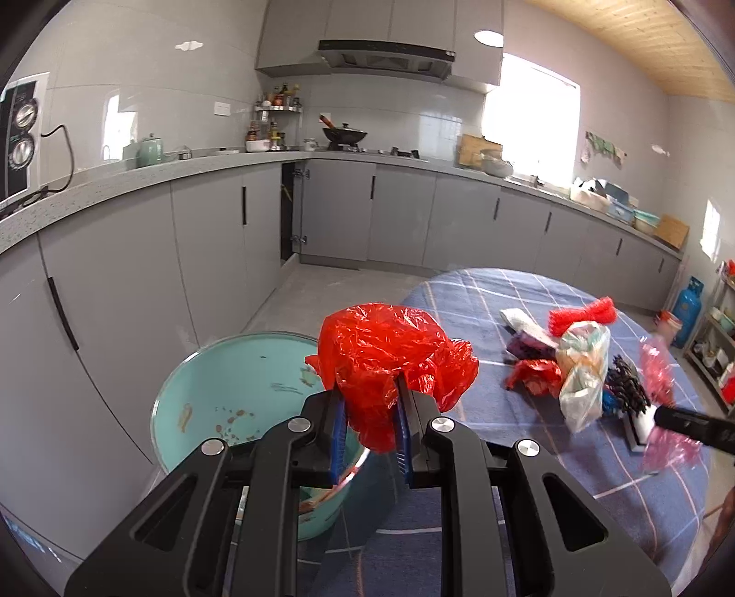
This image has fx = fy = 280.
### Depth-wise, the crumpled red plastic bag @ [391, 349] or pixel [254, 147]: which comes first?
It's the crumpled red plastic bag @ [391, 349].

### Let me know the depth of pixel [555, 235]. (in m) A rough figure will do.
Around 1.7m.

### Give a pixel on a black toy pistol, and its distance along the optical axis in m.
I don't see a black toy pistol.

